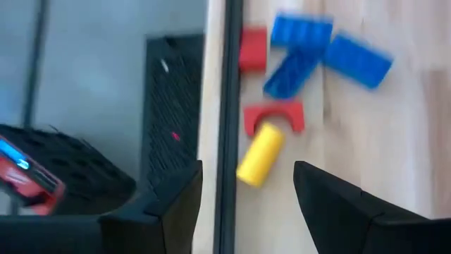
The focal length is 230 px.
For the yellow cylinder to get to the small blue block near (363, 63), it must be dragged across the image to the right.
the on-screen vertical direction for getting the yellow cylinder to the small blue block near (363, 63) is up
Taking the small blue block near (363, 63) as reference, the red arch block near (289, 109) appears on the left side in the photo.
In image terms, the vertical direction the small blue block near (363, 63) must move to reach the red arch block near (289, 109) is down.
